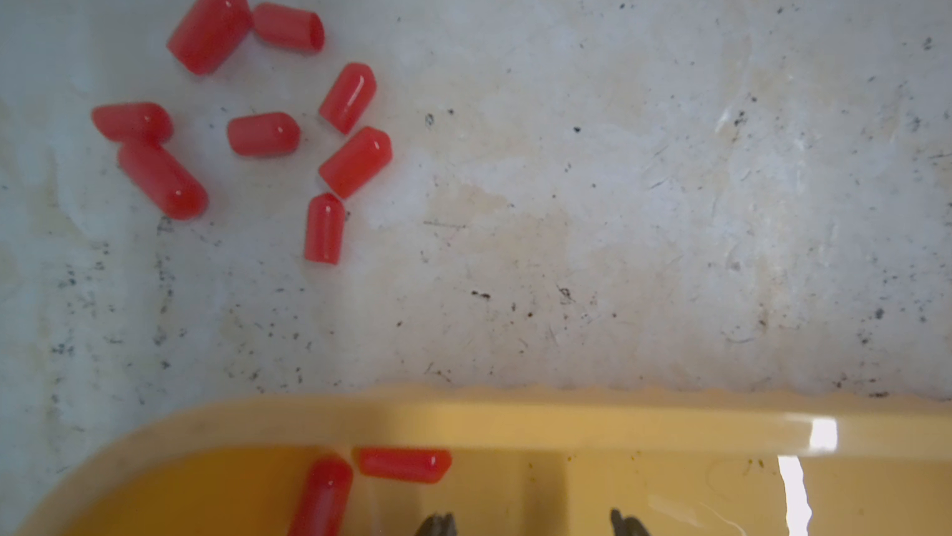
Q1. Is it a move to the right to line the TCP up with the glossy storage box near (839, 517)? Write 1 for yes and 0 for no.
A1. 1

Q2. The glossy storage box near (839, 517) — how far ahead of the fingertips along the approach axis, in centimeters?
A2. 1.1 centimeters.

